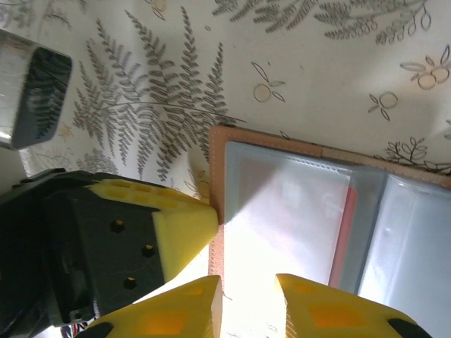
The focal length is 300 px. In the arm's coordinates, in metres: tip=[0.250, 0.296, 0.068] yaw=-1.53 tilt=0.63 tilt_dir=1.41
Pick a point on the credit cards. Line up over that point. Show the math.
Credit cards: at (344, 225)
Going straight down, the gripper lands at: (311, 228)
Gap right in the picture ≈ 0.015 m
Gap up in the picture ≈ 0.006 m
Picture right, in the arm's axes = (cos(yaw), sin(yaw)) = (cos(-1.53), sin(-1.53)) = (0.041, -0.999)
Picture up, in the arm's axes = (-sin(yaw), cos(yaw)) = (0.999, 0.041)
Move = gap right · picture right + gap up · picture up = 0.015 · (0.041, -0.999) + 0.006 · (0.999, 0.041) = (0.007, -0.015) m
Target = tip + move = (0.250, 0.296) + (0.007, -0.015) = (0.257, 0.281) m
Distance to move = √(0.007² + (-0.015)²) = 0.017 m
Already lined up (within 0.02 m)? 0.017 < 0.02, so yes
